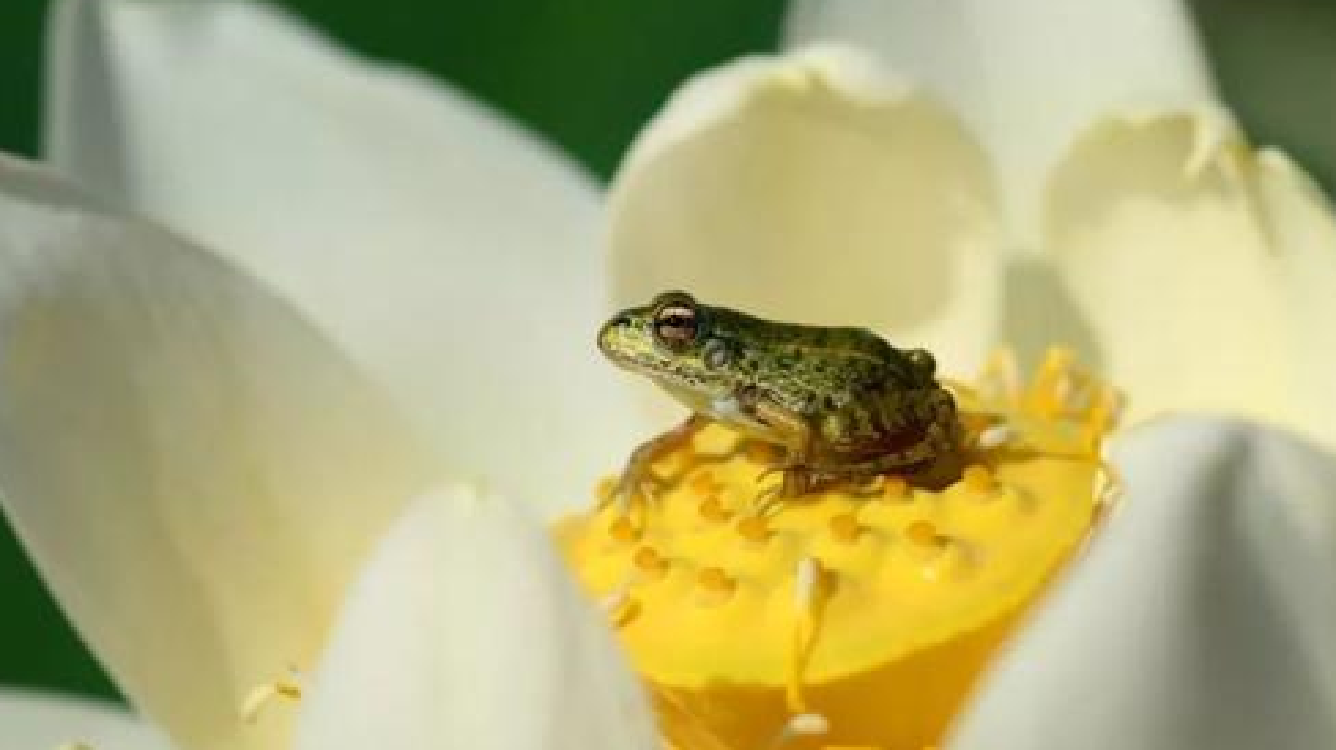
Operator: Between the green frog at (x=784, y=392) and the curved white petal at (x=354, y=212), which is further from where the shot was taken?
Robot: It would be the curved white petal.
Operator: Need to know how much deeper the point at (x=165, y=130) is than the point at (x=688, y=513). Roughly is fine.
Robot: It's 4 centimetres farther away.
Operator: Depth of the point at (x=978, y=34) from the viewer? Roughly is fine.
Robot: About 31 centimetres.
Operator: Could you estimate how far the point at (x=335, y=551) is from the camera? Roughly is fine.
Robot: Estimated at 28 centimetres.
